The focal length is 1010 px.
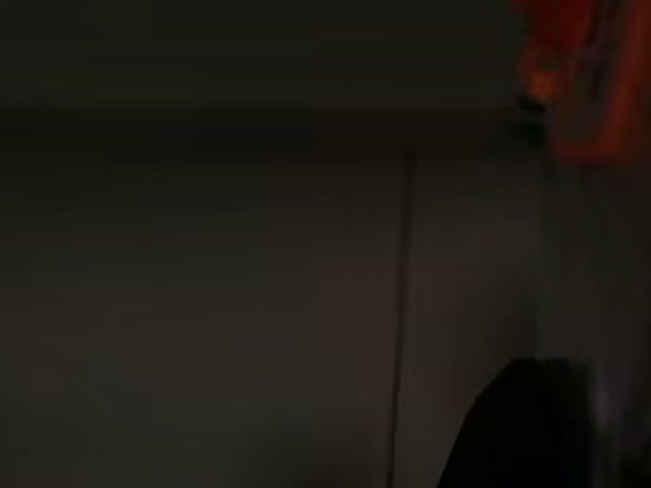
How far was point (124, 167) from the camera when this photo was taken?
794mm

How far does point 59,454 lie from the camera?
0.773m

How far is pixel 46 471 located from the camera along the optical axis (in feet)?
2.541

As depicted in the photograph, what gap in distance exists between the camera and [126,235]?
30.89 inches

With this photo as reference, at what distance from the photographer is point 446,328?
66.5 cm
